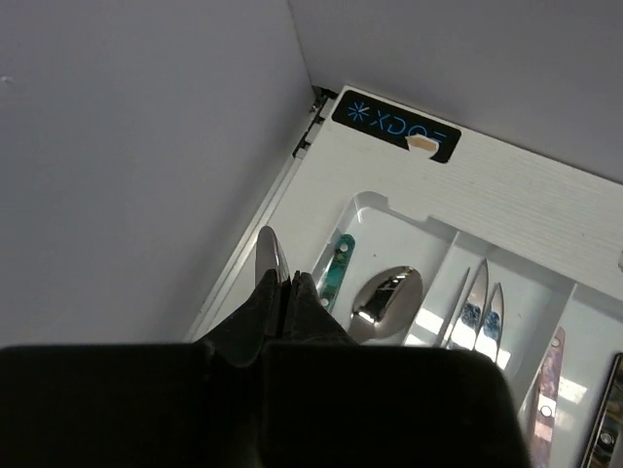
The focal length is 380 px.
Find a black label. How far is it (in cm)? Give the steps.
Pixel: (394, 122)
Edge pixels: (339, 103), (453, 147)
Span in the image = √((453 - 339)² + (147 - 103)²) = 122 px
Real span ≈ 10.8 cm
Depth = focal length · real span / span in the image = 380 · 10.8 / 122 = 33.6 cm
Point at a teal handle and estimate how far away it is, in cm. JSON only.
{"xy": [336, 273], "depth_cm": 30.6}
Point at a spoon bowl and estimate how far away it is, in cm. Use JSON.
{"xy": [387, 302], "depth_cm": 27.5}
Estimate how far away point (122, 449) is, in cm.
2.9
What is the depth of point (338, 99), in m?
0.35
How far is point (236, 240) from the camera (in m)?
0.36
